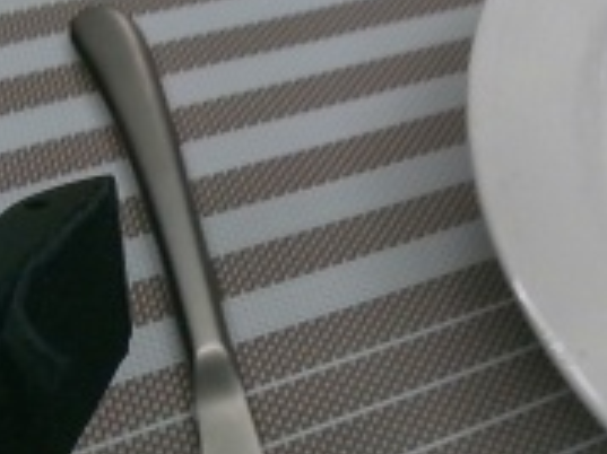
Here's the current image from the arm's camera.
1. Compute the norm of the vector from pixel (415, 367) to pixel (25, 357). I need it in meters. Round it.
~0.11m
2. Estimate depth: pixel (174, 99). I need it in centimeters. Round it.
I'd estimate 21cm.
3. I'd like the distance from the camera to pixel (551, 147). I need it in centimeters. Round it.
Somewhere near 17cm.
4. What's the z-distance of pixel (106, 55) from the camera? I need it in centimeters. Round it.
20cm, roughly.
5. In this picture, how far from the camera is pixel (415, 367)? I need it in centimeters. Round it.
The depth is 18cm.
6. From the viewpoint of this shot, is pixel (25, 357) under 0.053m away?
nope
